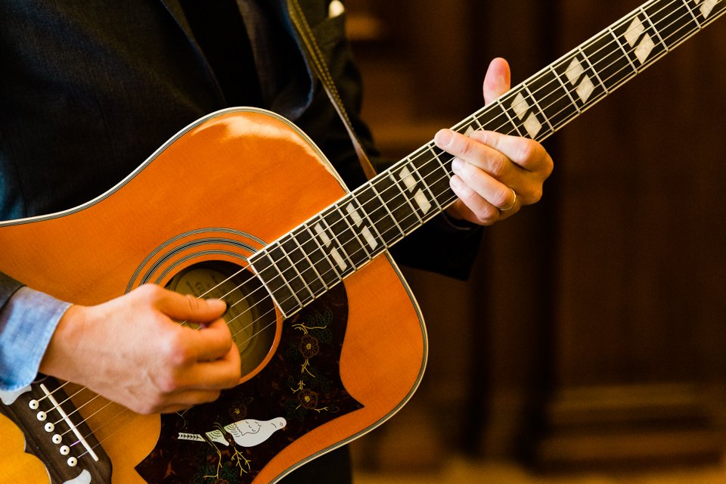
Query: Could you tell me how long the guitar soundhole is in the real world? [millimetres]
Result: 92
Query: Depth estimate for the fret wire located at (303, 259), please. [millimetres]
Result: 793
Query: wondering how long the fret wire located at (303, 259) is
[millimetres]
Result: 56
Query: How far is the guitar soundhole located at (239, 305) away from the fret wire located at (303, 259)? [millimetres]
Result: 65
